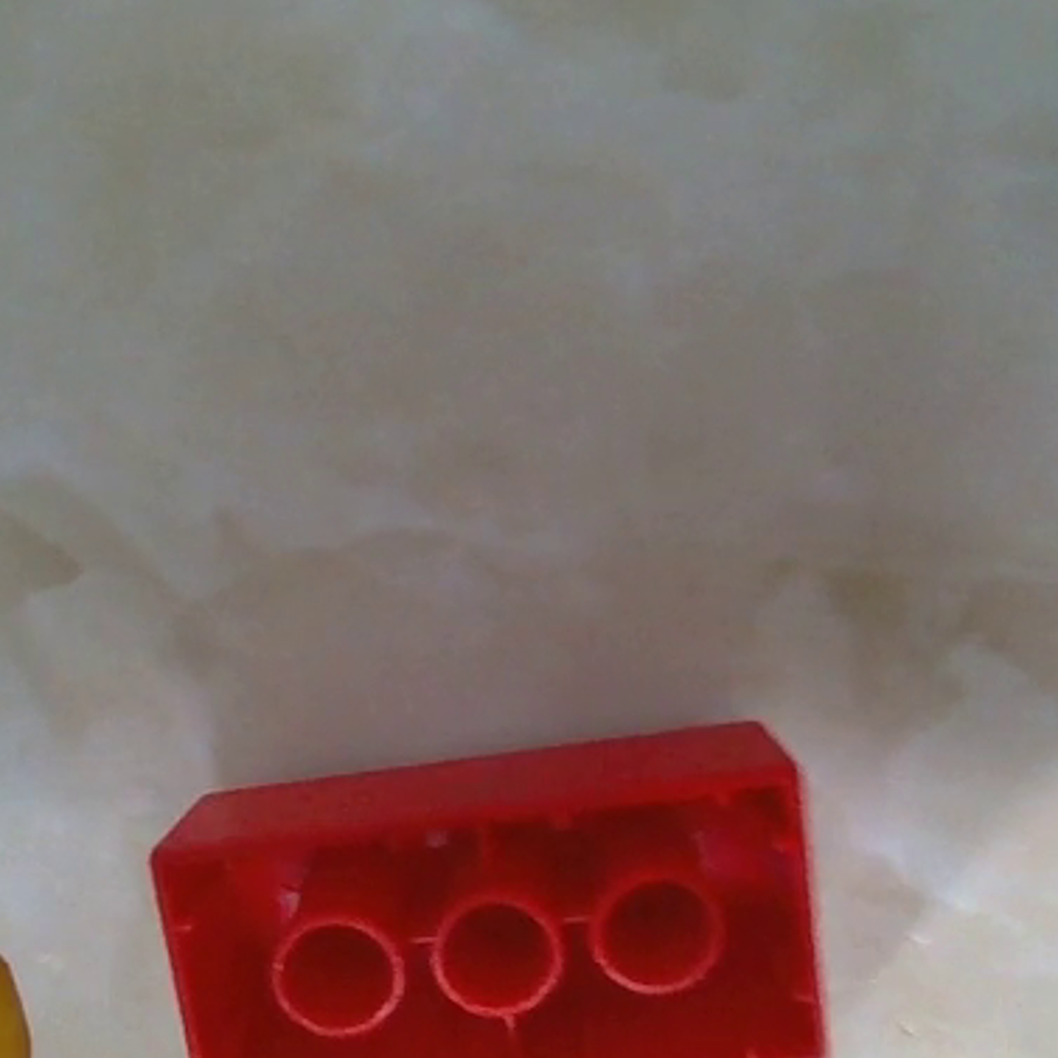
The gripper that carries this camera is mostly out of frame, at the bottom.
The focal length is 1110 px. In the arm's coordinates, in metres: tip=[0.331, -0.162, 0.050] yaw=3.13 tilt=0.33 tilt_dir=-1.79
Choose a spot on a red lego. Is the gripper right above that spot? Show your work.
Red lego: at (551, 924)
Where the gripper would land: (550, 933)
Error right in the image ≈ 0.000 m
Error up in the image ≈ 0.001 m
Image right, in the arm's axes = (cos(yaw), sin(yaw)) = (cos(3.13), sin(3.13)) = (-1.000, 0.012)
Image up, in the arm's axes = (-sin(yaw), cos(yaw)) = (-0.012, -1.000)
Move = error right × image right + error up × image up = 0.000 × (-1.000, 0.012) + 0.001 × (-0.012, -1.000) = (0.000, -0.001) m
Target = tip + move = (0.331, -0.162) + (0.000, -0.001) = (0.331, -0.163) m
Length of the move = √(0.000² + (-0.001)²) = 0.001 m
Lined up (within 0.02 m)? 0.001 < 0.02, so yes
